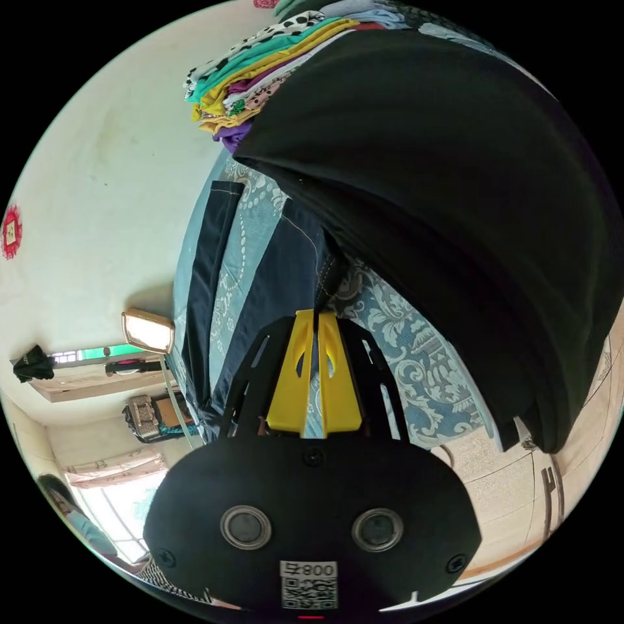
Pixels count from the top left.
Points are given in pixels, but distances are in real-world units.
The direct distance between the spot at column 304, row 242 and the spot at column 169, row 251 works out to 92.7 cm.
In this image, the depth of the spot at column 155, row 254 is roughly 71.5 cm.
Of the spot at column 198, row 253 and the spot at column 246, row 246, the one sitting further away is the spot at column 198, row 253.
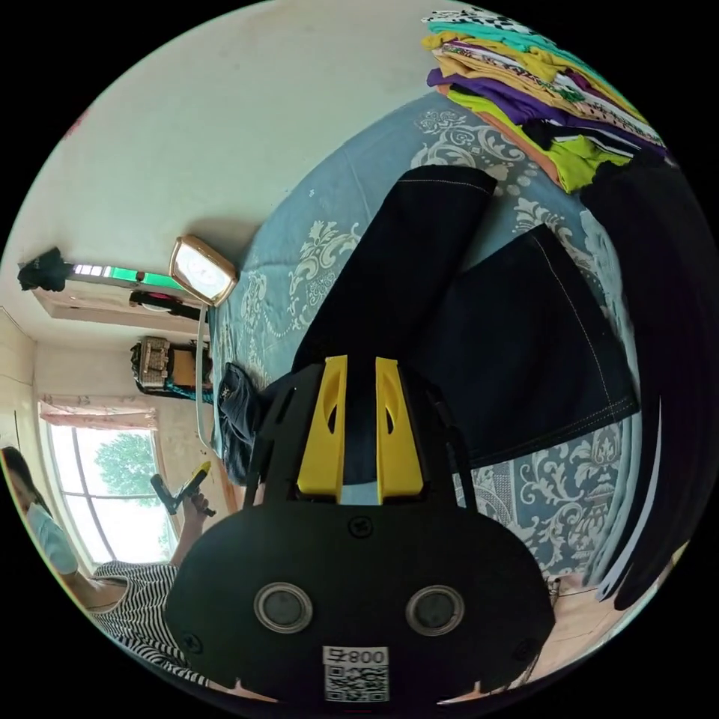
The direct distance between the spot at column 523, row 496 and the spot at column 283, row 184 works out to 107.2 cm.
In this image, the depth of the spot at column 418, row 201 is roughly 24.0 cm.
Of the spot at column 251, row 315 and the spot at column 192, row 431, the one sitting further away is the spot at column 192, row 431.
